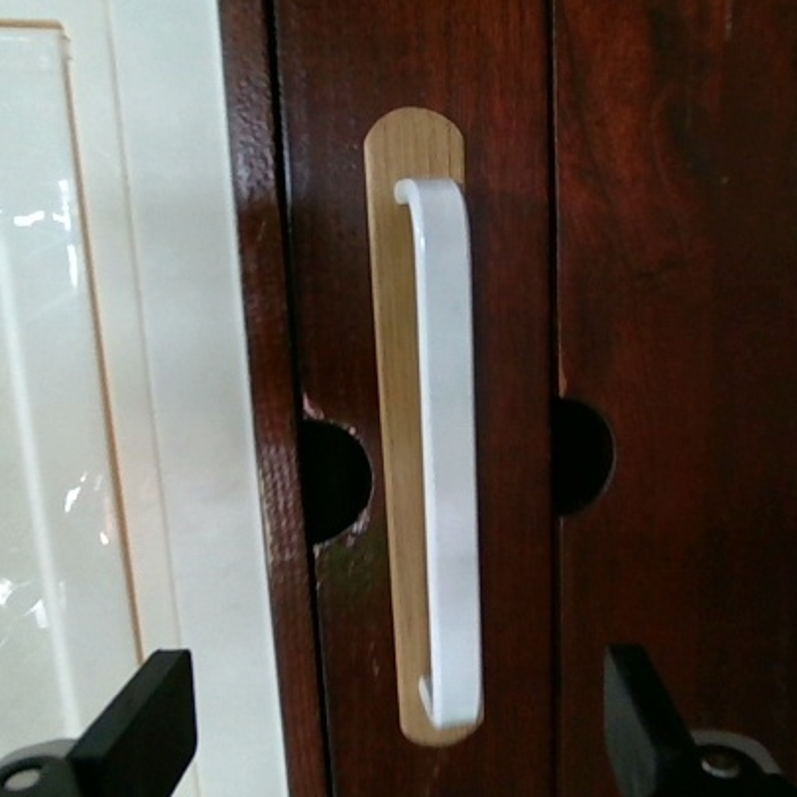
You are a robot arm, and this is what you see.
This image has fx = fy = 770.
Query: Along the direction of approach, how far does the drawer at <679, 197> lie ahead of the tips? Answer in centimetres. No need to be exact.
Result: 9 centimetres
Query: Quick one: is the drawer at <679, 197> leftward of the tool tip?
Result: No
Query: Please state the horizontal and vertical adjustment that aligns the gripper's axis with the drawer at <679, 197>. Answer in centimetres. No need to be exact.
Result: Right: 9 centimetres, up: 10 centimetres
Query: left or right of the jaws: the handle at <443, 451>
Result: Right
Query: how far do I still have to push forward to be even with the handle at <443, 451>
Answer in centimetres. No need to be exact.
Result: 5 centimetres
